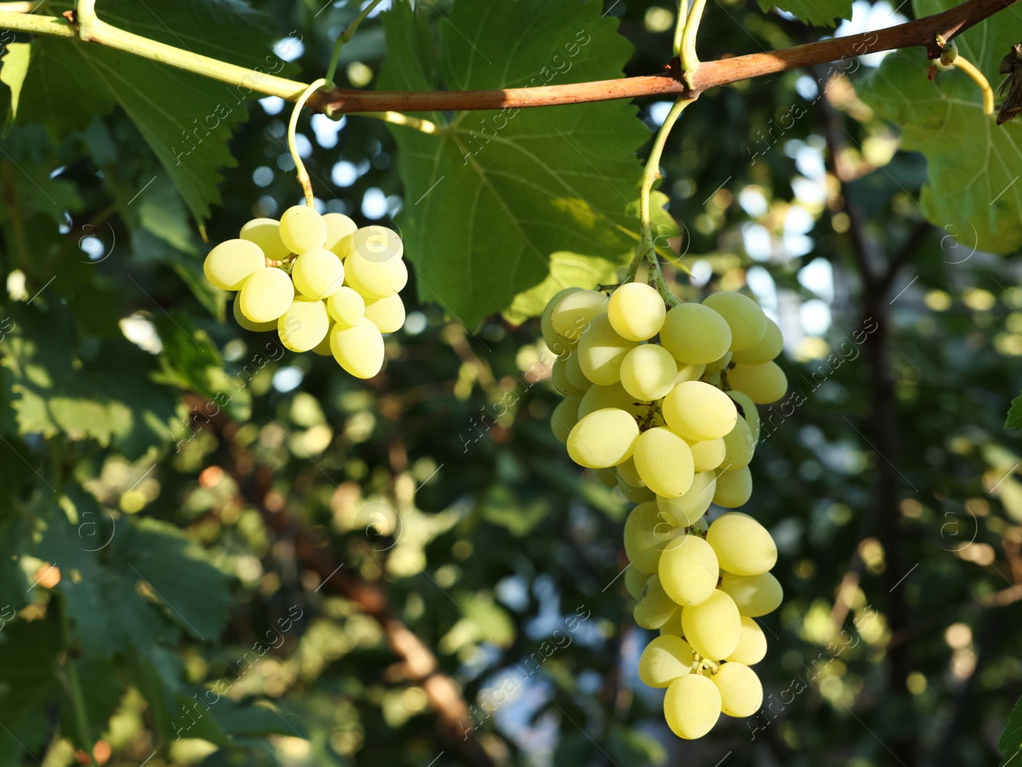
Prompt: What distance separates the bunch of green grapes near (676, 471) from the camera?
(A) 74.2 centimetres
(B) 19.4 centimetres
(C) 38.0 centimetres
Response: (C) 38.0 centimetres

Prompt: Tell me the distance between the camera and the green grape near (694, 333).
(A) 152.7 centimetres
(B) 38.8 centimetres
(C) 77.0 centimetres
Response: (B) 38.8 centimetres

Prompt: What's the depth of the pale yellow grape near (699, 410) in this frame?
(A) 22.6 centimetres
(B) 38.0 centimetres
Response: (B) 38.0 centimetres

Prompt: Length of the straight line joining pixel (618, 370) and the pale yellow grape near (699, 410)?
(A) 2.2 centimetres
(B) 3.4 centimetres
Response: (B) 3.4 centimetres

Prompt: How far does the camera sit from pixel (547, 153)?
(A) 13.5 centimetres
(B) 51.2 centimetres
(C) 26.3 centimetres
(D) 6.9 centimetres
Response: (B) 51.2 centimetres

